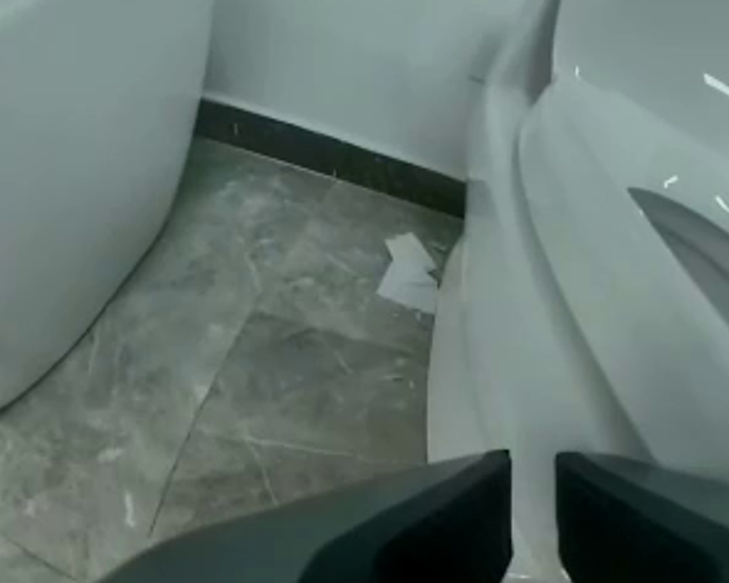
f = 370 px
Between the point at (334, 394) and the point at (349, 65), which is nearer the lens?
The point at (334, 394)
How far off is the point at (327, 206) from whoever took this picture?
About 79.2 centimetres
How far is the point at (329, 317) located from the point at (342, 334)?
About 3.7 centimetres
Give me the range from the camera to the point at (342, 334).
About 59.6 centimetres
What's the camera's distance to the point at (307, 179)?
About 84.5 centimetres
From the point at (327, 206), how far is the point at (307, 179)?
About 10.2 centimetres
